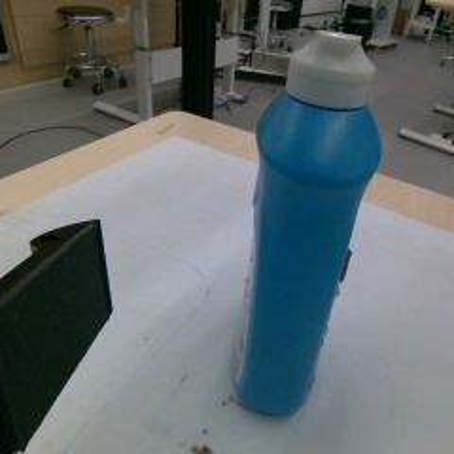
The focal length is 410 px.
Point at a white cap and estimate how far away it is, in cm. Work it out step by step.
Location: (330, 70)
Endpoints: (289, 62), (371, 76)
Size in pixels = sqrt((371 - 289)^2 + (76 - 62)^2) = 83 px
Actual size: about 3.1 cm
Distance = focal length * actual size / size in pixels = 410 * 3.1 / 83 = 15.3 cm
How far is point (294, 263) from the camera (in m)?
0.168
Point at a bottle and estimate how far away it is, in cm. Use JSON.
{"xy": [318, 144], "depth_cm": 14.6}
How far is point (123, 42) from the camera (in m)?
2.811
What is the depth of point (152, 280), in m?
0.313
